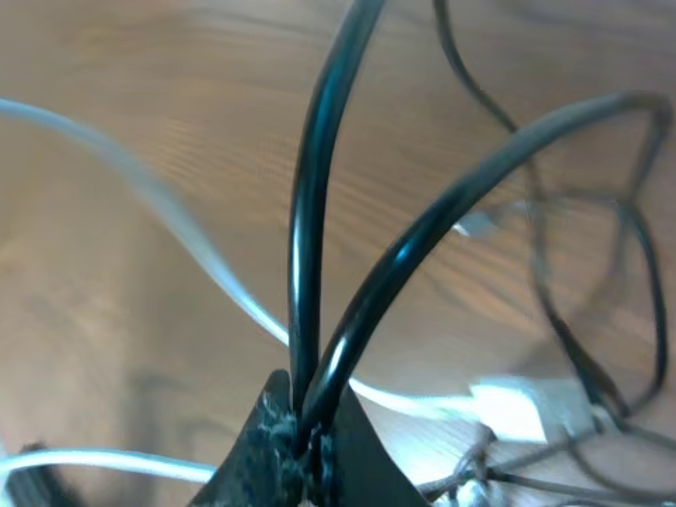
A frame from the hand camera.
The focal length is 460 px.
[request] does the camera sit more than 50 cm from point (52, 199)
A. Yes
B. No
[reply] A. Yes
